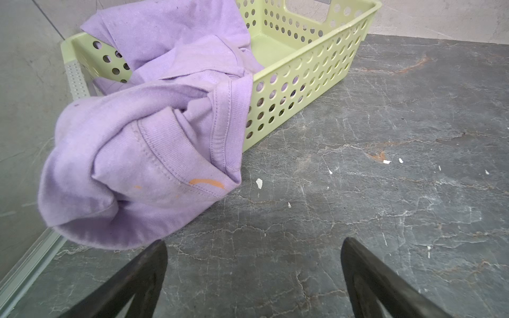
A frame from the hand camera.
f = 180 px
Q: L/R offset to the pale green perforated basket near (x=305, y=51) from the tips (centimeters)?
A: 4.4 centimeters right, approximately.
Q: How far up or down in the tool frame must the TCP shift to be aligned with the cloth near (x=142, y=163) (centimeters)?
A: It's 3.6 centimeters up.
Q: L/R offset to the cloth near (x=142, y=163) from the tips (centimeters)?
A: 6.3 centimeters left, approximately.
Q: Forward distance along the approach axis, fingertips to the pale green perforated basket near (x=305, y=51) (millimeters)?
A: Close to 106 millimeters.
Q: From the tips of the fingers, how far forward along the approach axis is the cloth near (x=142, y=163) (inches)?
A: Estimated 1.1 inches.
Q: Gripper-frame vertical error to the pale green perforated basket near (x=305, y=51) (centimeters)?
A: Shift 9.1 centimeters up.
